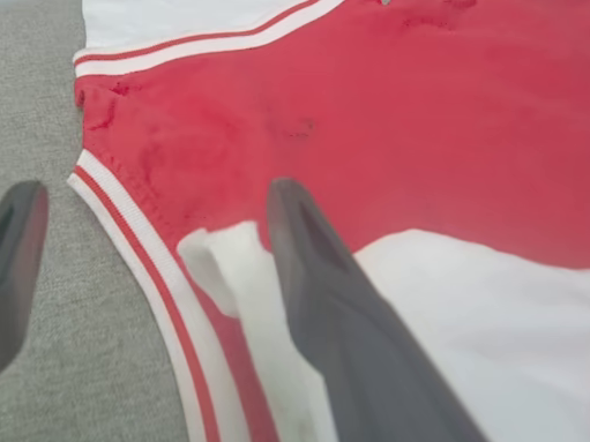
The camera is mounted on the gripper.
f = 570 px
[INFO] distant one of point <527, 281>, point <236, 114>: Point <236, 114>.
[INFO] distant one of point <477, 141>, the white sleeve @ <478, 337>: Point <477, 141>.
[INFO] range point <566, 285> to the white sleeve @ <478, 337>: 1.3 in.
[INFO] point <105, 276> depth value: 7.2 in.
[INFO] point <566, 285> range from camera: 7.5 in.
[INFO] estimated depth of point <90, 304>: 6.9 in.
